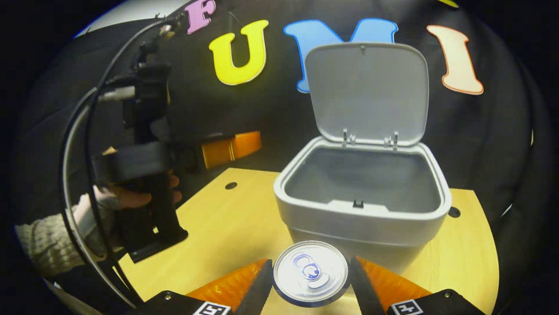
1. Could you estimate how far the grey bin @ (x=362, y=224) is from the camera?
The camera is separated from the grey bin @ (x=362, y=224) by 14.3 cm.
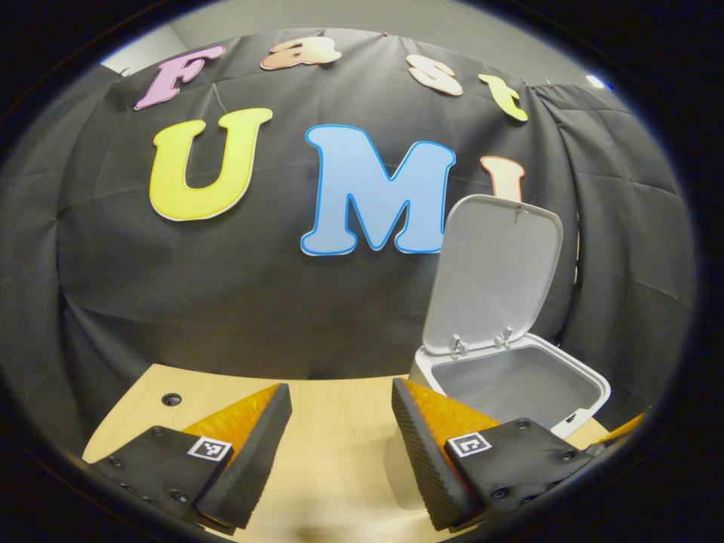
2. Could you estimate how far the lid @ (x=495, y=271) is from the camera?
The camera is separated from the lid @ (x=495, y=271) by 23.3 cm.
